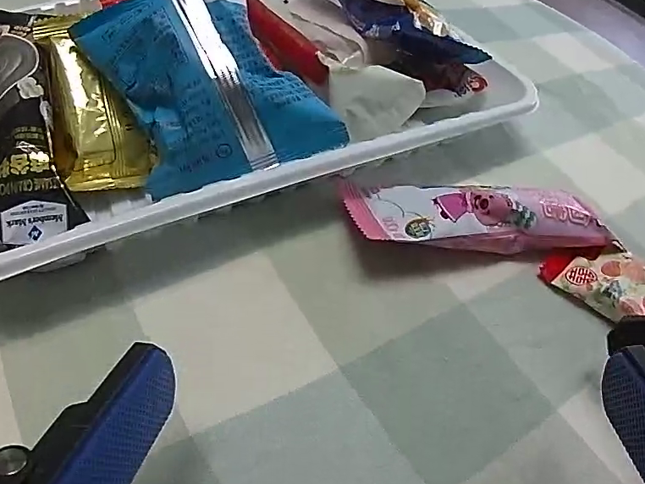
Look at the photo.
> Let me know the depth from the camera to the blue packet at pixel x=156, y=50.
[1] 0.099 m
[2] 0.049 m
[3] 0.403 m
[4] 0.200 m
[4] 0.200 m
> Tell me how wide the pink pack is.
0.028 m
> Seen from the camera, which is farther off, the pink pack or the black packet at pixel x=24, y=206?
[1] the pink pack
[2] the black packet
[1] the pink pack
